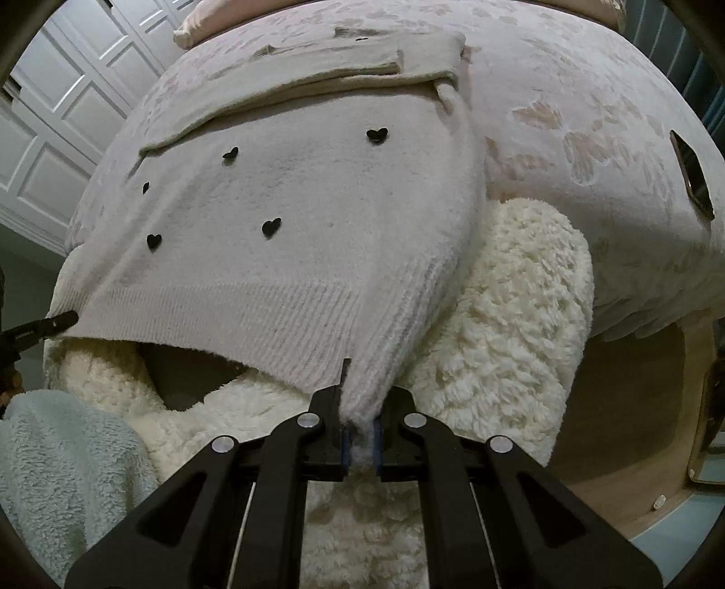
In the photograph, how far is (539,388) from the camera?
0.12 m

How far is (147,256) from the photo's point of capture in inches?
8.87

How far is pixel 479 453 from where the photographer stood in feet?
0.23

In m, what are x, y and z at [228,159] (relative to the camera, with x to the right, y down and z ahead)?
(-0.144, -0.146, 0.249)

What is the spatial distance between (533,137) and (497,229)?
131 millimetres

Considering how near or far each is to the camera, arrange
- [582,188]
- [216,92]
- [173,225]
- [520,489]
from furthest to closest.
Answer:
[216,92] → [173,225] → [582,188] → [520,489]

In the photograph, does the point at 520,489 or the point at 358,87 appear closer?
the point at 520,489

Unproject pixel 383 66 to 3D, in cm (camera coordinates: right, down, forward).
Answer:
(2.4, -26.3, 24.0)

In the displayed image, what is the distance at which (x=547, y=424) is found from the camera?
111mm

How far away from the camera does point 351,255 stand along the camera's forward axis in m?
0.18

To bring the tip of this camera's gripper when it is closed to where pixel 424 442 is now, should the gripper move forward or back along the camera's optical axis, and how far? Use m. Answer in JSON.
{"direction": "back", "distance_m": 0.057}

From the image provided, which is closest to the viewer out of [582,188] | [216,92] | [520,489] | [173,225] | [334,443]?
[520,489]

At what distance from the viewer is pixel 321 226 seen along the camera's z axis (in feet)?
0.64

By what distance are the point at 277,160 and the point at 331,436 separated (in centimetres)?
24.0

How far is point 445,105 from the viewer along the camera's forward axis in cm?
21.2

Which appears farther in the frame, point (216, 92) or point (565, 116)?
point (216, 92)

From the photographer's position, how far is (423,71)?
0.23m

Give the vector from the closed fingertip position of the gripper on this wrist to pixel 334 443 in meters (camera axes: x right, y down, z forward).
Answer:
(-0.009, 0.008, -0.054)

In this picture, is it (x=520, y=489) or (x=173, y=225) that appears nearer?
(x=520, y=489)

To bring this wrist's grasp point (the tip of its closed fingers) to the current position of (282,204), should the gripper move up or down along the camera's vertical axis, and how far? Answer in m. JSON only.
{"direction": "up", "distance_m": 0.111}

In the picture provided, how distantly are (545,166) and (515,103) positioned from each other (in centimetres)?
10.1

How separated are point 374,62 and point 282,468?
38.9 cm

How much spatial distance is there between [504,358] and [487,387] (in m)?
0.02

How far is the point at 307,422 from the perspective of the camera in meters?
0.08

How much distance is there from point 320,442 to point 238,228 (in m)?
0.20

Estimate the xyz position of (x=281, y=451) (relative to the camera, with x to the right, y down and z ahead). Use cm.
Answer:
(-2.2, 4.3, 6.5)

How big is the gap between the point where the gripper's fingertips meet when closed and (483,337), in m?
0.07
